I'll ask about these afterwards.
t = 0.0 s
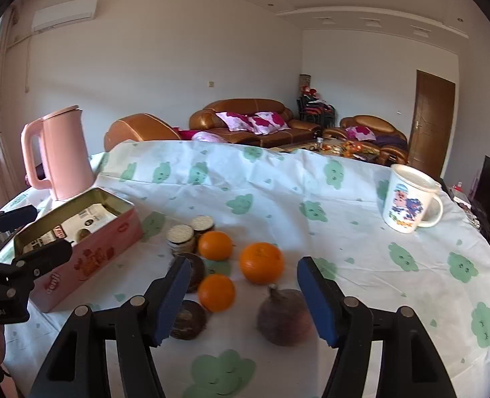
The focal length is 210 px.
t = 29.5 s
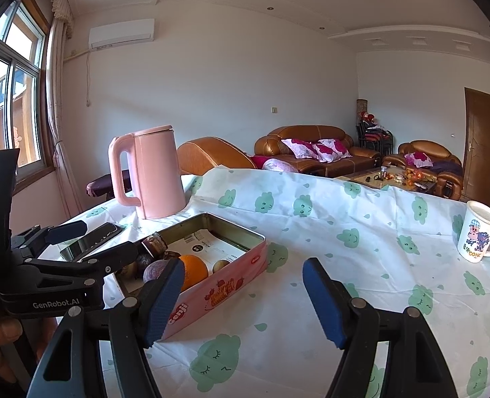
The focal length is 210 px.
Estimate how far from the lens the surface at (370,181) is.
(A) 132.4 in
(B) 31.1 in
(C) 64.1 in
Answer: C
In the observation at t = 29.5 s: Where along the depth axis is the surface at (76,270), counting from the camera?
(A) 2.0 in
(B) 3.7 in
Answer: B
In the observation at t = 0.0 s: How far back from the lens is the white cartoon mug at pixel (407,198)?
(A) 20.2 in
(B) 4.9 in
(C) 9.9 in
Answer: C
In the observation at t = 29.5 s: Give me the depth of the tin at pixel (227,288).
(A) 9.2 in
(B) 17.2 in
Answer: A
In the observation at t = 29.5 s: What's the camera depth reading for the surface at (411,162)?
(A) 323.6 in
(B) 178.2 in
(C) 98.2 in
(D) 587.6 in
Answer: C
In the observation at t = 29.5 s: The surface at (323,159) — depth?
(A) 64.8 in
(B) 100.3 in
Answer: B
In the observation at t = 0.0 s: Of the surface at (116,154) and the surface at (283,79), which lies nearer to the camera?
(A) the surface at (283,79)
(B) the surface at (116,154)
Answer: B
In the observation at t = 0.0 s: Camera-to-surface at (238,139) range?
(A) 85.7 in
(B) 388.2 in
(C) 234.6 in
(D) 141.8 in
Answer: A
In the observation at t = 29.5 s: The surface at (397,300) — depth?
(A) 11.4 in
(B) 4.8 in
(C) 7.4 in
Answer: C
